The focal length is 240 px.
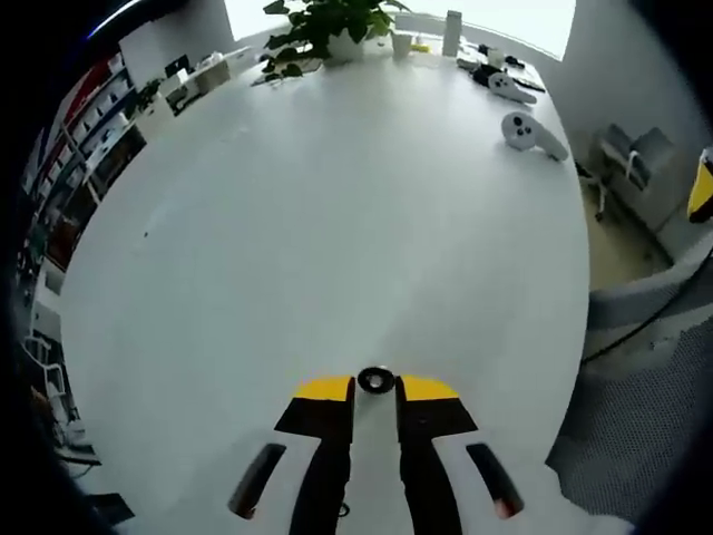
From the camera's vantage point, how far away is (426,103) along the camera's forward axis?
348mm

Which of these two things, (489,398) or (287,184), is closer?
(489,398)

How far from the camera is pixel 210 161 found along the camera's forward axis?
305 millimetres

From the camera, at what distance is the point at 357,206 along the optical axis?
239mm

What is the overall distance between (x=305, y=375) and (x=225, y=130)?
480 millimetres

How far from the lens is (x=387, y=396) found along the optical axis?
16.3 centimetres

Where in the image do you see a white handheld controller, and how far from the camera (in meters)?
(526, 132), 0.263 meters

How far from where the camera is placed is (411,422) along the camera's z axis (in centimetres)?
6.7

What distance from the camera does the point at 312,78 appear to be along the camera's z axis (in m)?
0.44

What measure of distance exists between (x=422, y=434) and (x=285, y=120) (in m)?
0.45

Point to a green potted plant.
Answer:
(329,25)

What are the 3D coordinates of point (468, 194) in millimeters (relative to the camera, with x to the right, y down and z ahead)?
(110, -89, 244)

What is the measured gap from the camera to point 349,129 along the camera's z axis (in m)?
0.31

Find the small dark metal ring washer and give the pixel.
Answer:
(375, 380)

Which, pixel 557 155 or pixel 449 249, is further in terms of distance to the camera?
pixel 557 155

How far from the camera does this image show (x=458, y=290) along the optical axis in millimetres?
197

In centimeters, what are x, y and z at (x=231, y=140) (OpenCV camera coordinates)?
(-25.7, -24.0, 32.6)

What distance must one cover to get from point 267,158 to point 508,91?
56.2 cm

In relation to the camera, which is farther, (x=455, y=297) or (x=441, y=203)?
(x=441, y=203)

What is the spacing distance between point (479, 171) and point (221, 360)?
1.181ft
